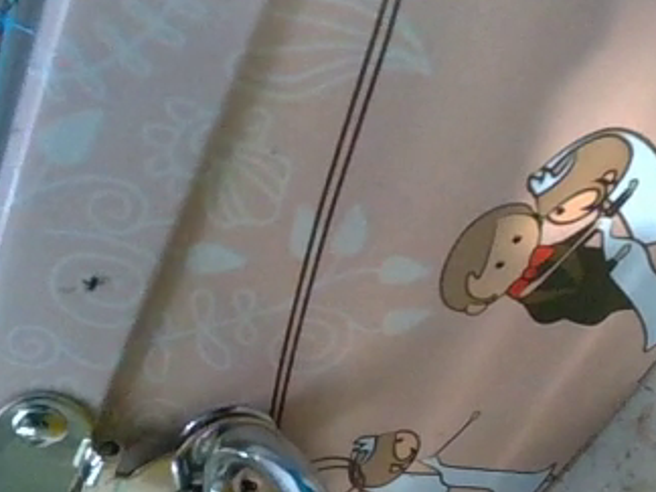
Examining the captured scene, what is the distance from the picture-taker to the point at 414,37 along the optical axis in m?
0.071

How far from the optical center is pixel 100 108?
0.210 feet

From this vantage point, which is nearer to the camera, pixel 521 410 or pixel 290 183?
pixel 290 183

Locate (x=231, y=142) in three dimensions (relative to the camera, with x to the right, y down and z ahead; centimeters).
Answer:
(-0.8, -0.9, 7.0)

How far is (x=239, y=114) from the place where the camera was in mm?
69

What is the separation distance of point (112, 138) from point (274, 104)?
0.014 metres

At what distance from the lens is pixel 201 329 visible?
8.0 cm

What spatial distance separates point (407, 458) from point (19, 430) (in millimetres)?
50

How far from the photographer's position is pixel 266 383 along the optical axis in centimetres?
8.7

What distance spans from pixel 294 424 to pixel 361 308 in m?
0.017

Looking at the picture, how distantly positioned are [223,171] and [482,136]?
0.083ft

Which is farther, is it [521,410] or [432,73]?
[521,410]

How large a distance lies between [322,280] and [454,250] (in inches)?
0.58

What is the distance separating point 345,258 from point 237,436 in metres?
0.022

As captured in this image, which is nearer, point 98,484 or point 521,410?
point 98,484

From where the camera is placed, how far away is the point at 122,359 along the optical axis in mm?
78

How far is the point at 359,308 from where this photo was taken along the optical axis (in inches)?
3.35

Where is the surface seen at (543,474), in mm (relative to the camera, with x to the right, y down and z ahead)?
(32, 34, 115)

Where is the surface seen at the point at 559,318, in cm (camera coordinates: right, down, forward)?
(2.8, 0.9, 9.6)

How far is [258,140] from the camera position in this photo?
0.071 m

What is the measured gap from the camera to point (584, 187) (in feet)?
0.281
